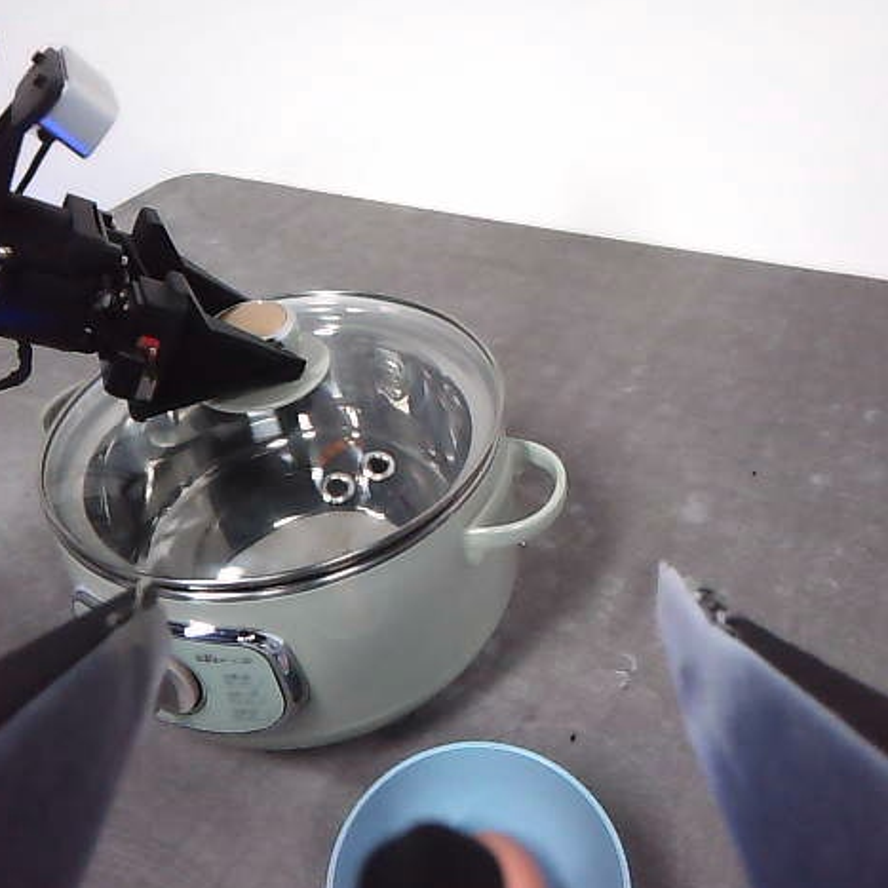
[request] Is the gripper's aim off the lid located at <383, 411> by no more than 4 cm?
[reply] no
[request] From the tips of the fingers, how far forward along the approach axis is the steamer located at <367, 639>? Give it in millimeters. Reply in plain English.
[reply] Moving straight along its axis, the tool tip reaches the level of the steamer located at <367, 639> after 212 mm.
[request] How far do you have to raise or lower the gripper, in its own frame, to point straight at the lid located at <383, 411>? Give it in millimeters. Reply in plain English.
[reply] For the arm to point straight at the lid located at <383, 411>, its up/down shift in the tool frame is 102 mm down.
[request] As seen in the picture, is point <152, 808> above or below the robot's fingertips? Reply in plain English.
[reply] In the picture, point <152, 808> is below the robot's fingertips.
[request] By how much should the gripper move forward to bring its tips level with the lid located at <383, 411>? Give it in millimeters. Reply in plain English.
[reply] In the pointing direction, the distance still to close between the jaws and the lid located at <383, 411> is 380 mm.
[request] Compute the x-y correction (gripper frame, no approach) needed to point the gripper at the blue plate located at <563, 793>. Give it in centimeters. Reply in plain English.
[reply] The in-plane displacement from the gripper axis to the blue plate located at <563, 793> amounts to 6.3 cm right and 20.5 cm down.
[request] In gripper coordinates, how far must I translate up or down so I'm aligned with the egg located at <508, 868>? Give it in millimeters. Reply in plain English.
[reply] The up/down offset of the egg located at <508, 868> from the tool axis, in the gripper frame, is 241 mm down.
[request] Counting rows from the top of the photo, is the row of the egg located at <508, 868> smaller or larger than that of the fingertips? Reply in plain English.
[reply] The row number is larger for the egg located at <508, 868>.
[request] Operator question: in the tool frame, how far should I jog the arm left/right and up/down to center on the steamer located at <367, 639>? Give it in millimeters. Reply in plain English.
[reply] The in-plane displacement from the gripper axis to the steamer located at <367, 639> amounts to 22 mm left and 152 mm down.
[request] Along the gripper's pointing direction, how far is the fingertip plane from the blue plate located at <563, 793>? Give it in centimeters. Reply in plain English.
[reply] The forward distance from the fingertips along the tool axis to the blue plate located at <563, 793> is 17.5 cm.
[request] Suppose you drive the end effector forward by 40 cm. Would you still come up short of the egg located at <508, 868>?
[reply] no
